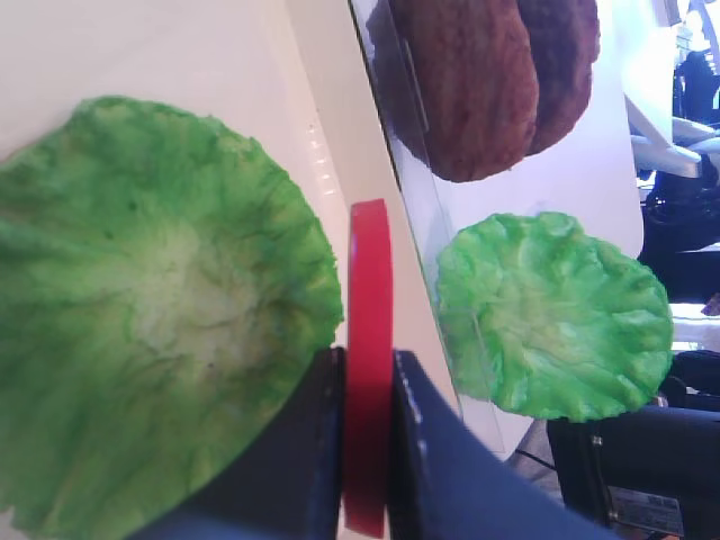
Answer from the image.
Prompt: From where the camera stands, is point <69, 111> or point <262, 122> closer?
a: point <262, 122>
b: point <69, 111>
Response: b

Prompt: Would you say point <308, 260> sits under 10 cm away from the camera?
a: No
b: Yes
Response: a

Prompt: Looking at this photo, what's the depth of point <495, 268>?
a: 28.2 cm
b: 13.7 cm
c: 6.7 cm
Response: a

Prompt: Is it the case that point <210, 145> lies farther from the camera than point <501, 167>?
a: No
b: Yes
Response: a

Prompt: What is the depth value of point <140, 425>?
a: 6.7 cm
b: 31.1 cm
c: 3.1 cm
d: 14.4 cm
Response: d

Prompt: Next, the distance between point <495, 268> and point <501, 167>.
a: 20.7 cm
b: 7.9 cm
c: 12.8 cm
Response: b

